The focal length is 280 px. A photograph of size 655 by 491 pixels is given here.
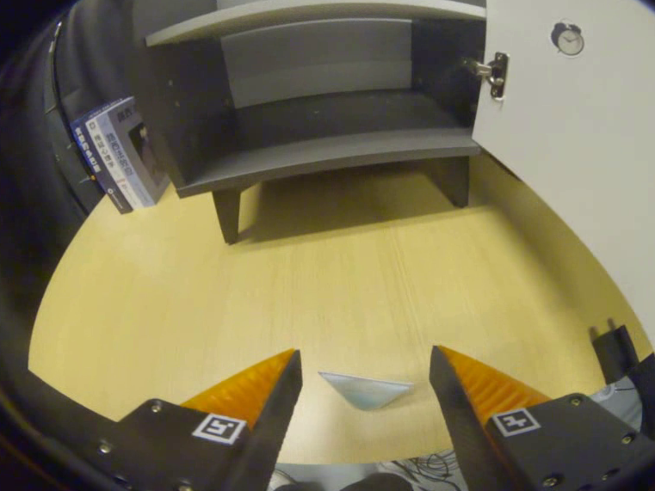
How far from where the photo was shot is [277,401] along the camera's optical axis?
101 millimetres

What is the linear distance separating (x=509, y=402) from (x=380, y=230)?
0.989 ft

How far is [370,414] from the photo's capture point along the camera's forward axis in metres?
0.221

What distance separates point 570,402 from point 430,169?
1.474 ft

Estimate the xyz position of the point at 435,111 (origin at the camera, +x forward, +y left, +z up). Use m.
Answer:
(0.360, -0.157, 0.236)

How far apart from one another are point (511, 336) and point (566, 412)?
9.12 inches

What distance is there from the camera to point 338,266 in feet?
1.095

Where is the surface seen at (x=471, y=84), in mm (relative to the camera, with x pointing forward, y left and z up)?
(252, -163, 224)

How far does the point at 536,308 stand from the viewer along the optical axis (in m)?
0.256

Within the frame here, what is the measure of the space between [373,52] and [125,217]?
2.039ft

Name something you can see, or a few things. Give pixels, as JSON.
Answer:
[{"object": "cabinet door", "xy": [608, 185]}]

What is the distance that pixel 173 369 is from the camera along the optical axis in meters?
0.268

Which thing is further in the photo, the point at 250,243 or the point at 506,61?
the point at 250,243

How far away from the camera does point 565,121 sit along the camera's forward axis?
0.450 feet

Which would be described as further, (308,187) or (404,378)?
(308,187)

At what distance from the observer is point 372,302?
0.298 metres

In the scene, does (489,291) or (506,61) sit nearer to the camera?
(506,61)

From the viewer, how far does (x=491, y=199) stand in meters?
0.380
